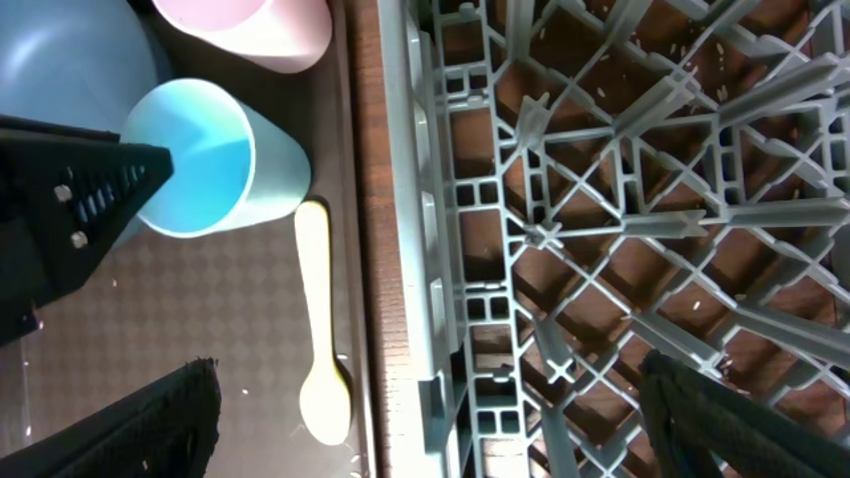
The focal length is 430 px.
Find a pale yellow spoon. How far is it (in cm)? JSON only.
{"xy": [326, 398], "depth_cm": 27.7}
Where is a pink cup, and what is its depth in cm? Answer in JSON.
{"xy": [275, 32], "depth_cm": 22.0}
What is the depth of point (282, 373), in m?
0.29
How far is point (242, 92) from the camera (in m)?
0.29
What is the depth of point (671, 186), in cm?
22.8
